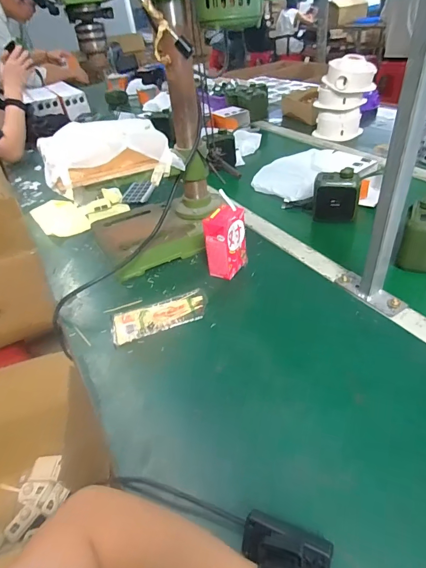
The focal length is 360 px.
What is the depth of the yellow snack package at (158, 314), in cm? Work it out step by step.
Opposite edges: (111, 332), (206, 301)
Actual span ~ 15.1 cm
Apparent span = sqrt((206 - 111)**2 + (332 - 301)**2) = 100 px
Depth = focal length * actual span / apparent span = 360 * 15.1 / 100 = 54.4 cm
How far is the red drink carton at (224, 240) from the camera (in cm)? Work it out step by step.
Opposite edges: (221, 189), (226, 280)
Actual span ~ 15.2 cm
Apparent span = sqrt((226 - 221)**2 + (280 - 189)**2) = 91 px
Depth = focal length * actual span / apparent span = 360 * 15.2 / 91 = 60.1 cm
